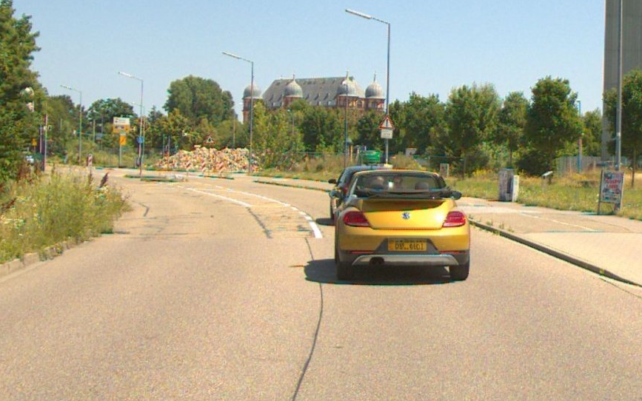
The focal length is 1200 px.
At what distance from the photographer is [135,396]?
27.6 feet

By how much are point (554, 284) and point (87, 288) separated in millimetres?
6033

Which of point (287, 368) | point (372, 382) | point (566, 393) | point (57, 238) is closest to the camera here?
point (566, 393)

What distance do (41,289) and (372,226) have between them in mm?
4203

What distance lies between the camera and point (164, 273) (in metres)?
17.8

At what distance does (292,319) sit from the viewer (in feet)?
40.4

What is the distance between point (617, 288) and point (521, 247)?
7018 millimetres

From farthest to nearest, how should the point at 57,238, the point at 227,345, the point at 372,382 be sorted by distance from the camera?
1. the point at 57,238
2. the point at 227,345
3. the point at 372,382

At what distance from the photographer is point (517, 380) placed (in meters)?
8.70

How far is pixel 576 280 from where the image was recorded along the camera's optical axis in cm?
1620

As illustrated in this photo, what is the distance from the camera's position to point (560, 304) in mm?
13452

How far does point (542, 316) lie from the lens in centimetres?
1234

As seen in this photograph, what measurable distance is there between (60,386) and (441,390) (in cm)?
271

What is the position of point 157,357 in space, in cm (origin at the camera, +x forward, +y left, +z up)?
(992, 130, -120)

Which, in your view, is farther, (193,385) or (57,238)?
(57,238)

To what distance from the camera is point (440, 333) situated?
449 inches

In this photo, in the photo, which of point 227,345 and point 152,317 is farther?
point 152,317

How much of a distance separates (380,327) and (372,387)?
121 inches

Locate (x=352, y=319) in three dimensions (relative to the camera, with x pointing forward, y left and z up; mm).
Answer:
(12268, -326, -1155)

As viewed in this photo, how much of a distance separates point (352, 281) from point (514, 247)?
7.21 metres

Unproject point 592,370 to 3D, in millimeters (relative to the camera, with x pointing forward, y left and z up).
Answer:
(9078, -2079, -1255)

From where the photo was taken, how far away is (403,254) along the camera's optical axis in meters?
15.0

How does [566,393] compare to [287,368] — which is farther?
[287,368]
